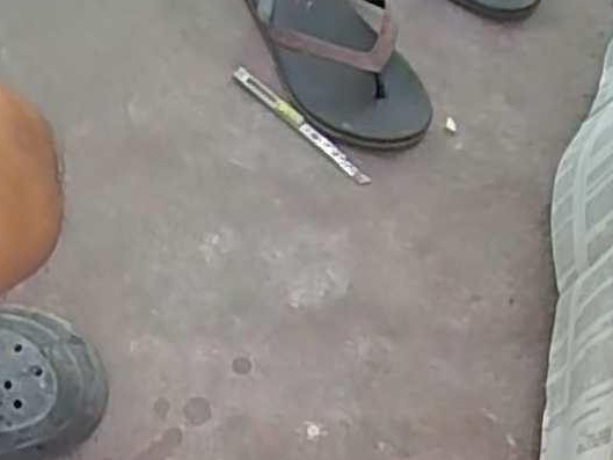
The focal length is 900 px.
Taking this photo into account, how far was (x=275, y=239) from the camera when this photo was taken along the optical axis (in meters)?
0.699

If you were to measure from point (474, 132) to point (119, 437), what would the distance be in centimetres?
37.9

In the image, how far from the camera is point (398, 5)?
805mm

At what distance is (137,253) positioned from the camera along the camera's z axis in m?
0.696

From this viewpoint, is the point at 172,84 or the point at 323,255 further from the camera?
the point at 172,84

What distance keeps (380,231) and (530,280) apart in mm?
123

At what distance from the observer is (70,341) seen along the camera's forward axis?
0.609 metres

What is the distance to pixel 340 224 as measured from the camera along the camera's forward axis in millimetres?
708

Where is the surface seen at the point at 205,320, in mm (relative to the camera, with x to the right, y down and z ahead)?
(-74, 67, 666)

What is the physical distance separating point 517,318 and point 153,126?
0.332 m

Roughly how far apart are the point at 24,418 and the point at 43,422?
0.012 m

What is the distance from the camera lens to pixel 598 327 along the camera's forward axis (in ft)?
1.761

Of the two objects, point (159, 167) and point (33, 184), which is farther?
point (159, 167)

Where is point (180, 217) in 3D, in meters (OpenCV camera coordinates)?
(-0.099, -0.010, 0.710)

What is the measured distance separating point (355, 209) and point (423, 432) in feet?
0.603

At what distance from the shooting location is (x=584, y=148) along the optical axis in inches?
26.17

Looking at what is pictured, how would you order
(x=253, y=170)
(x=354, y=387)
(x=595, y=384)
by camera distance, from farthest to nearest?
(x=253, y=170) → (x=354, y=387) → (x=595, y=384)

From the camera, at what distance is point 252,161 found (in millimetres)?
729

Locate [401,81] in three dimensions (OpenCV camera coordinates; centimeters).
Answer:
(8.0, -12.4, 76.3)

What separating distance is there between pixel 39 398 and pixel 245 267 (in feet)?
0.603

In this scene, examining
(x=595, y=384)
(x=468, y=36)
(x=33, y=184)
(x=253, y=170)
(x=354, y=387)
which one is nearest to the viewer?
(x=33, y=184)

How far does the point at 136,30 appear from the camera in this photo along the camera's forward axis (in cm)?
80.2

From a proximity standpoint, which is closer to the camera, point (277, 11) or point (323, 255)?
point (323, 255)
